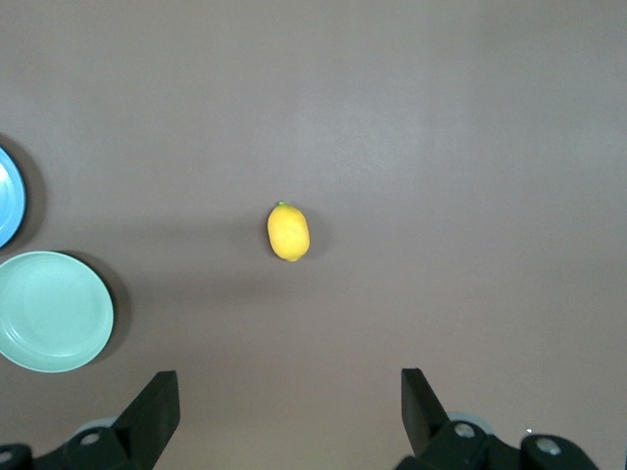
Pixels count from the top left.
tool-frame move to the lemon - 2.5 centimeters left, then 2.3 centimeters up, then 39.6 centimeters forward
